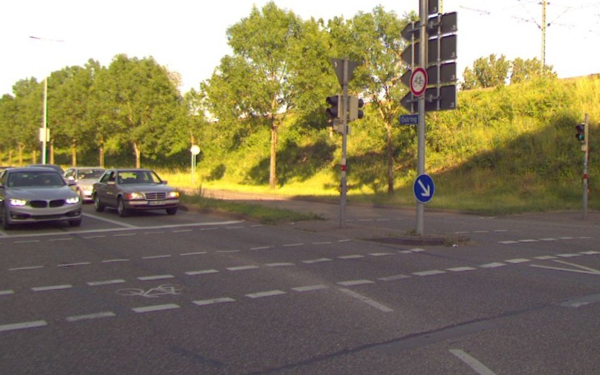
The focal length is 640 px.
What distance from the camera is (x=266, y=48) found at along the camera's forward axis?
117 feet

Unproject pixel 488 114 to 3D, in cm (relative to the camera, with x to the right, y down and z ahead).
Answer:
(1081, -403, 3603)

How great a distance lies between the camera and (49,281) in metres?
8.90

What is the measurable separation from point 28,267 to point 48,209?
6478 mm

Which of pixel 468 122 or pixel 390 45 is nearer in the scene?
pixel 390 45

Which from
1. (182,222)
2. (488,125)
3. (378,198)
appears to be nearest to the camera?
(182,222)

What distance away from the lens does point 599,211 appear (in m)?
22.5

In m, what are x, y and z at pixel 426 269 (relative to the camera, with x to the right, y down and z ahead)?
(1.86, 1.16, 9.34)

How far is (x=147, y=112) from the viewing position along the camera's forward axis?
183ft

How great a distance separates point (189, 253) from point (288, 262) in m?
2.19

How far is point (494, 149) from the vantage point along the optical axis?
31372 mm

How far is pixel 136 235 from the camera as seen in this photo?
14.5 m

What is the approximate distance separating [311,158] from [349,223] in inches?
1256

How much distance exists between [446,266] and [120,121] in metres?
53.8

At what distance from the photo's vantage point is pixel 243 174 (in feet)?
175

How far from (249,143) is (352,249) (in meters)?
52.3

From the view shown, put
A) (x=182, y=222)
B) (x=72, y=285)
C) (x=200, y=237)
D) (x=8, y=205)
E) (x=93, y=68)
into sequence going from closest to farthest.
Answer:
(x=72, y=285) → (x=200, y=237) → (x=8, y=205) → (x=182, y=222) → (x=93, y=68)

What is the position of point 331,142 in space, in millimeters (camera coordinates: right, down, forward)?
(2452, -3302, 48959)

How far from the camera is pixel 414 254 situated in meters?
11.0

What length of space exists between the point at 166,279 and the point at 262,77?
25.7 m

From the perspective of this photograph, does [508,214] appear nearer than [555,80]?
Yes

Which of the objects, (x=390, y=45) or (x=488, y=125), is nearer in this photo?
(x=390, y=45)

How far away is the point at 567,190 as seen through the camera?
2570 cm
